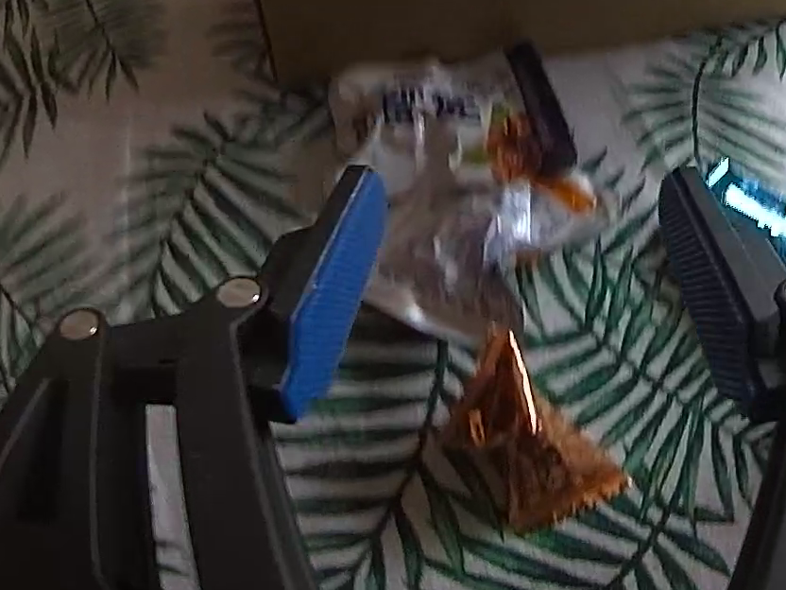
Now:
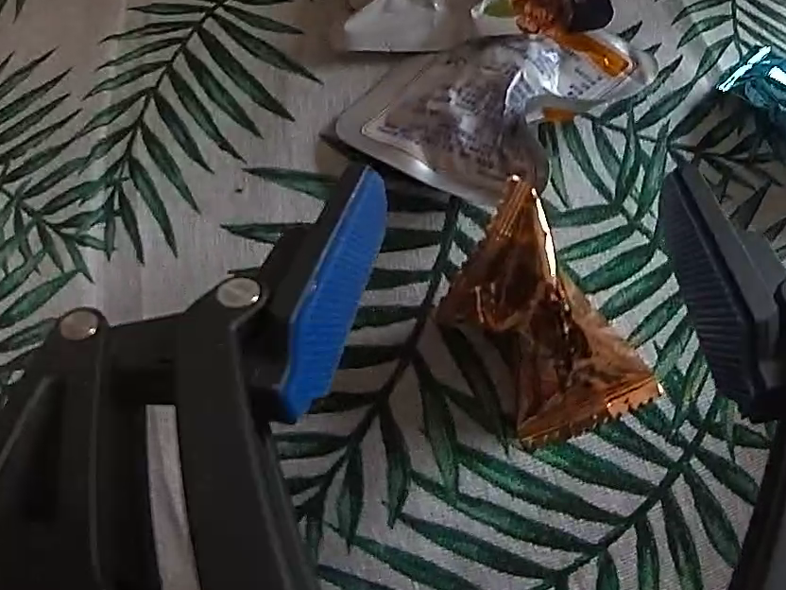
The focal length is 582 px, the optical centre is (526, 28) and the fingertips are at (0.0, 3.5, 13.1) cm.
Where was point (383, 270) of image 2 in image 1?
[387, 397]
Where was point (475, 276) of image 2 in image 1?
[467, 406]
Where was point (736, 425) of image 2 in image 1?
[697, 507]
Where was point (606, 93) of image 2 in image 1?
[573, 231]
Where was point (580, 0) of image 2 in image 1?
[547, 145]
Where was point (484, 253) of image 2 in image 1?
[473, 389]
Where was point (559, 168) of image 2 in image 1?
[535, 298]
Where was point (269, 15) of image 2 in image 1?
[265, 163]
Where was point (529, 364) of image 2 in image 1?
[515, 470]
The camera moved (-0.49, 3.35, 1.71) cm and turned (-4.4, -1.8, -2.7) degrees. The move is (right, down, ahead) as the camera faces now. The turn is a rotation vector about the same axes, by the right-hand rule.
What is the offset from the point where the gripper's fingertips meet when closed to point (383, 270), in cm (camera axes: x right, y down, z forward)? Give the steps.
Match in image 1: (387, 397)
Lens distortion: too large to triangulate
Depth by eye ≈ 13.1 cm
Right of the camera ≈ -3.5 cm
Down from the camera ≈ 5.9 cm
From the fingertips = (right, down, depth) - fingertips = (-3.5, 5.9, 13.1) - (0.0, 3.5, 13.1) = (-3.5, 2.4, 0.0) cm
Would the fingertips close on that exact spot? no
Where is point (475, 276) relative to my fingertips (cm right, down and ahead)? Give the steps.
Match in image 1: (467, 406)
Lens distortion: too large to triangulate
Depth by eye ≈ 11.5 cm
Right of the camera ≈ -1.1 cm
Down from the camera ≈ 5.2 cm
From the fingertips = (right, down, depth) - fingertips = (-1.1, 5.2, 11.5) - (0.0, 3.5, 13.1) = (-1.1, 1.7, -1.6) cm
Would the fingertips close on that exact spot? maybe
